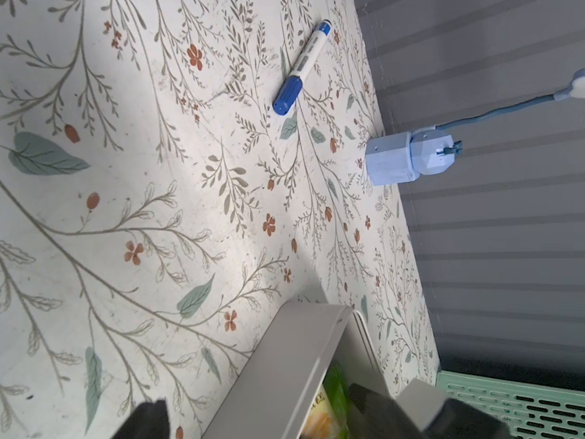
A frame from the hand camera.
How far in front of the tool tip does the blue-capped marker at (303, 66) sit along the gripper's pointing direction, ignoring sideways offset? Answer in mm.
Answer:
The forward distance from the fingertips along the gripper's axis to the blue-capped marker at (303, 66) is 288 mm.
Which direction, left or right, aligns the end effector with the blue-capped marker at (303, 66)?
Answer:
To center on the blue-capped marker at (303, 66), the arm must translate right.
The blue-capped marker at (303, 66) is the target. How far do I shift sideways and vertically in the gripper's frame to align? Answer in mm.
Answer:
The alignment correction needed for the blue-capped marker at (303, 66) in the end effector's frame is 39 mm right and 49 mm up.
